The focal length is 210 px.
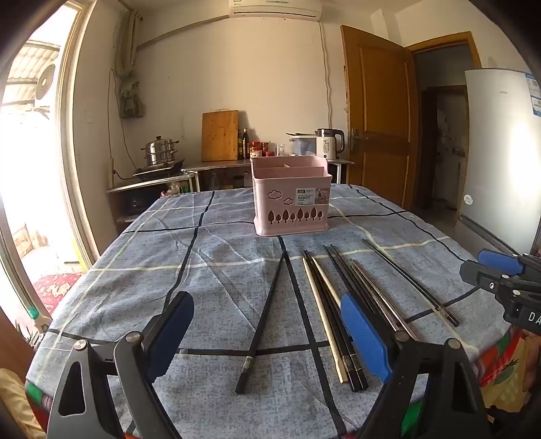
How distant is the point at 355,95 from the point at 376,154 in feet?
1.702

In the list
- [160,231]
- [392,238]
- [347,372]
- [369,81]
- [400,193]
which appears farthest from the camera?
[400,193]

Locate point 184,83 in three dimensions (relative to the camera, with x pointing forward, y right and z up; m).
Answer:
(1.336, -0.723, 1.328)

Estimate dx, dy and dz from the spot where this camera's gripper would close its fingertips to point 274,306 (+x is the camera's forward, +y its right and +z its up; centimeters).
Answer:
(9.9, 0.7, -4.5)

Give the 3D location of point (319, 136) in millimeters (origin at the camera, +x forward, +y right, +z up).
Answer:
(1317, 364, 707)

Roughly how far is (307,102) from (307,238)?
1685mm

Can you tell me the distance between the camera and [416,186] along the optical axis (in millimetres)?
1624

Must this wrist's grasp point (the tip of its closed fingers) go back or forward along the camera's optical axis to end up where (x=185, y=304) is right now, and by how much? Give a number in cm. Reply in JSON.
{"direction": "back", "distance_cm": 3.3}

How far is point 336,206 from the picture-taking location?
521 mm

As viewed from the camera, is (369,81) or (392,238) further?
(369,81)

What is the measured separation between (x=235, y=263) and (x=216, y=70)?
5.999 ft

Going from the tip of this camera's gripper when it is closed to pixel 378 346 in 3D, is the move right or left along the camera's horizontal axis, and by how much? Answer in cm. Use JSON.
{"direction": "right", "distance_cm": 4.4}

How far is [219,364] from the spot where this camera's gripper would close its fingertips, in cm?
9.7

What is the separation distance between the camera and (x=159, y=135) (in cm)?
150.2

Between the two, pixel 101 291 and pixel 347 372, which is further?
pixel 101 291

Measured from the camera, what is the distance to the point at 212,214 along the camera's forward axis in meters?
0.487

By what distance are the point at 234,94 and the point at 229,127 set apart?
32.1 cm

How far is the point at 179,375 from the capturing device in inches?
5.67

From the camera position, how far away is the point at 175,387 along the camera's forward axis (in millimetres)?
131

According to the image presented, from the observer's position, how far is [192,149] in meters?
1.613

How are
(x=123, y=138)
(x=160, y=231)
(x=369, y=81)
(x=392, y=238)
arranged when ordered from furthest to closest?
(x=123, y=138), (x=369, y=81), (x=160, y=231), (x=392, y=238)

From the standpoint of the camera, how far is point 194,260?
319 millimetres

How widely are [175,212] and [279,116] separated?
1.468 metres

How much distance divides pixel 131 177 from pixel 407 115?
2.426m

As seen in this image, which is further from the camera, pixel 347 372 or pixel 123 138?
pixel 123 138

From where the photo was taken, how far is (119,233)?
4.489 ft

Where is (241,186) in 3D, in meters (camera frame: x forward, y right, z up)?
(1.684, -0.222, 0.415)
